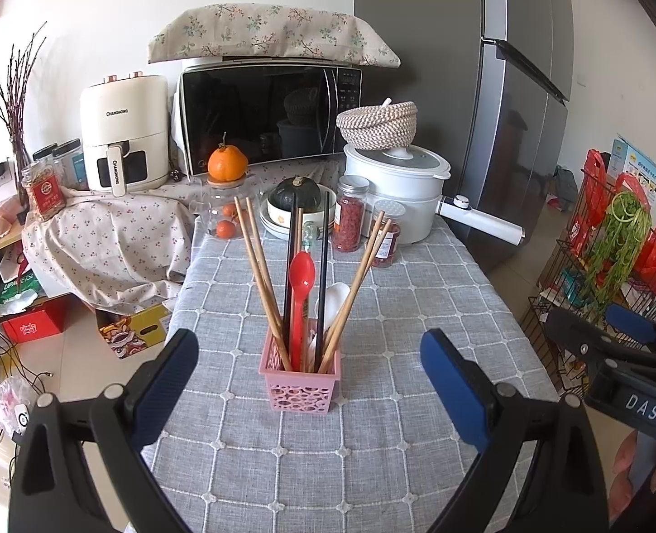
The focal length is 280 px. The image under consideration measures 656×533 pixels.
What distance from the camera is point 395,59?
53.9 centimetres

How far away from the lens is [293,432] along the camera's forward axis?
28.1 cm

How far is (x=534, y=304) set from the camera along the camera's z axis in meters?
0.602

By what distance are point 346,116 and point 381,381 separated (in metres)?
0.475

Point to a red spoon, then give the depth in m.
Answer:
(300, 283), 0.280 m

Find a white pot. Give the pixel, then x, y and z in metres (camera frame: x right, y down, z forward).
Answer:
(395,176), at (0.126, -0.162, 0.480)

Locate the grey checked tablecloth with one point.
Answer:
[389, 314]

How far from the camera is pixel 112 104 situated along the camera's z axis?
1.264 ft

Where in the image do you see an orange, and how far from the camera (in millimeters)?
[228, 165], 477 millimeters

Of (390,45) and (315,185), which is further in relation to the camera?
(390,45)

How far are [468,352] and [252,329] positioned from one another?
334 millimetres

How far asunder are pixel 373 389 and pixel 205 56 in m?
0.626

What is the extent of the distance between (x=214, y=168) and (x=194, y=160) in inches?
3.81

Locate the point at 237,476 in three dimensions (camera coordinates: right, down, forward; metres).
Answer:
(-0.092, 0.230, 0.227)

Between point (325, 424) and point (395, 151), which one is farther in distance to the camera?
point (395, 151)

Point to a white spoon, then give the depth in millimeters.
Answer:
(335,303), 281 millimeters

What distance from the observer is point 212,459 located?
9.32 inches

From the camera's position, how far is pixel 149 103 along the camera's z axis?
0.452m

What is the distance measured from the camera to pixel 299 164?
0.683 meters

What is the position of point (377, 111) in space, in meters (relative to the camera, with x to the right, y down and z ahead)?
(0.097, -0.286, 0.454)

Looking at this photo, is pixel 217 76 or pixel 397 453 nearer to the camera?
pixel 397 453

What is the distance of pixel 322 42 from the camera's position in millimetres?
480

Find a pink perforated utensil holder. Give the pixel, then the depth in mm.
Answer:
(301, 387), 262 mm
